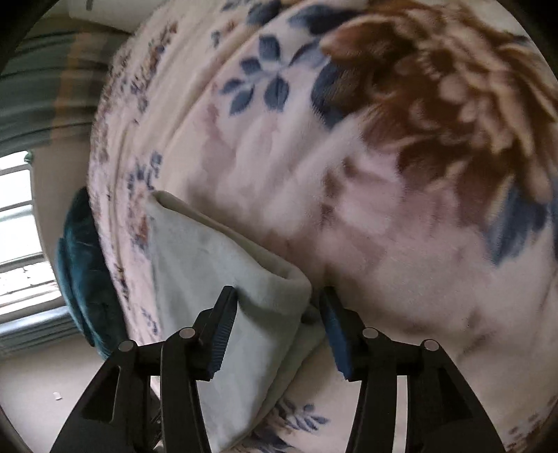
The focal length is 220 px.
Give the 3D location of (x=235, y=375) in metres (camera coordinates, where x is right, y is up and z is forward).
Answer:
(-0.031, -0.105, 0.135)

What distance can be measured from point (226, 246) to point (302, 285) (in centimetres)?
4.8

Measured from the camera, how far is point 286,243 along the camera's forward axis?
123 millimetres

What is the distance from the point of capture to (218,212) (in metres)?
0.16

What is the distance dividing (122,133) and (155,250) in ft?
1.23

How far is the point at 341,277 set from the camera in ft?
0.35

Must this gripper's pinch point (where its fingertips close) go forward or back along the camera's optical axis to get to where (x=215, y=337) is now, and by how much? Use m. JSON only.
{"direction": "back", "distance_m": 0.054}

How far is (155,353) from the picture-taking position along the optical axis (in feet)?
0.21

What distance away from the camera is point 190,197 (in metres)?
0.18

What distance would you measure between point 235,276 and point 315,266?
0.145 ft

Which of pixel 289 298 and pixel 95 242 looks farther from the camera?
pixel 95 242

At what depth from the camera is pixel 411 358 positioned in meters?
0.06

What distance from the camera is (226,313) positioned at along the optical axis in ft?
0.32

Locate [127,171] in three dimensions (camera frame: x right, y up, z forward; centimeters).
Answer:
(-28.6, 12.4, 32.2)

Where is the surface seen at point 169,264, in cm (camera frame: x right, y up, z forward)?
(-8.9, -2.3, 15.9)

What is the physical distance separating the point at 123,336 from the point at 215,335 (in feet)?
3.16

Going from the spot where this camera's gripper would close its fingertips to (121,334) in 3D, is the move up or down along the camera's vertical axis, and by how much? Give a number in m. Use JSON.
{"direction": "down", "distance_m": 0.382}

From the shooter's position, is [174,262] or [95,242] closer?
[174,262]

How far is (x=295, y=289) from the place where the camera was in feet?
0.33

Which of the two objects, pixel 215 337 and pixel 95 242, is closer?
pixel 215 337

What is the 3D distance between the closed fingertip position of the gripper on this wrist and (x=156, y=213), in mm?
111

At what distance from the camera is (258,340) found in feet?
0.38

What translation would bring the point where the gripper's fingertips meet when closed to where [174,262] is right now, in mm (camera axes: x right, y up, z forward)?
(-82, 16, 25)

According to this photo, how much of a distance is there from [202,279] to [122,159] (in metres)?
0.40

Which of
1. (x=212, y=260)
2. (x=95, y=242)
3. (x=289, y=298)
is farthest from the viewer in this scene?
(x=95, y=242)

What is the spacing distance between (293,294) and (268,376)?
7.4 centimetres

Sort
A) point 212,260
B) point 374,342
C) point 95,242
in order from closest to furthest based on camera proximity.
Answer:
1. point 374,342
2. point 212,260
3. point 95,242
